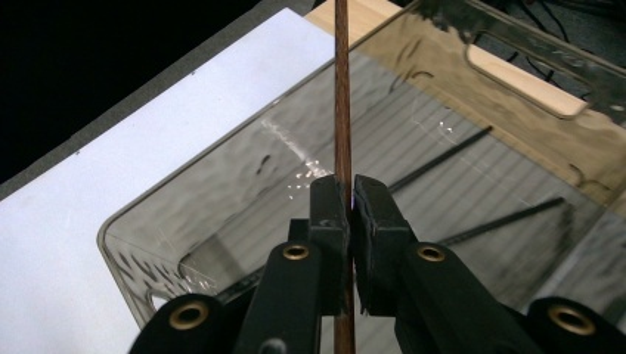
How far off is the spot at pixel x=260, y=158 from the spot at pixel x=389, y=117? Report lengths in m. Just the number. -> 0.114
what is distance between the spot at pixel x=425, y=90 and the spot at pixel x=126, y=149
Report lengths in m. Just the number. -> 0.263
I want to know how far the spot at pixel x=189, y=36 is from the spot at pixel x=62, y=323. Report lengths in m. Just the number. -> 1.175
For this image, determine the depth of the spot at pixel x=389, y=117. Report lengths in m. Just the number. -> 0.262
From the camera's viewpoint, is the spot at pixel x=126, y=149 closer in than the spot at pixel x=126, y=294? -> nope
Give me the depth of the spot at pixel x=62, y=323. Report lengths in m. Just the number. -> 0.215
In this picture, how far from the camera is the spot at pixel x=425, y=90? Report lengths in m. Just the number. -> 0.270
